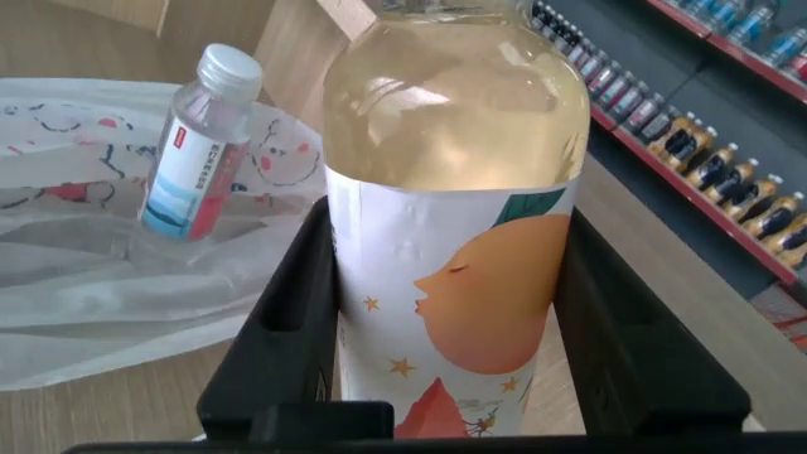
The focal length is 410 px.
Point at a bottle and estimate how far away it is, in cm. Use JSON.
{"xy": [452, 188], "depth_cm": 7.9}
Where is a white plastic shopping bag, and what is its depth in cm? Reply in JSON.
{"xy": [98, 315], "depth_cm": 28.4}
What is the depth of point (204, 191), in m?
0.306
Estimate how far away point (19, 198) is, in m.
0.309
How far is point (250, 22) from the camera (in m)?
0.648
